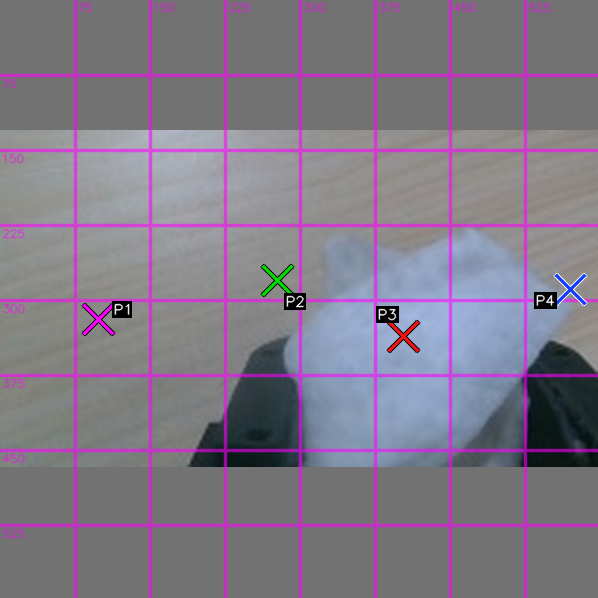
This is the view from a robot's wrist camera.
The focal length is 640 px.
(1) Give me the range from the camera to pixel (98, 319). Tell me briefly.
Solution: I'd say 18.1 centimeters.
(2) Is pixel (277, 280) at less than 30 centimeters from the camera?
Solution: Yes
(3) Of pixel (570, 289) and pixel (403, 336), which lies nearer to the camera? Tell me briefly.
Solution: Pretty sure it's pixel (403, 336).
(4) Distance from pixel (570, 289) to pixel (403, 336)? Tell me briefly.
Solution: Approximately 15.0 centimeters.
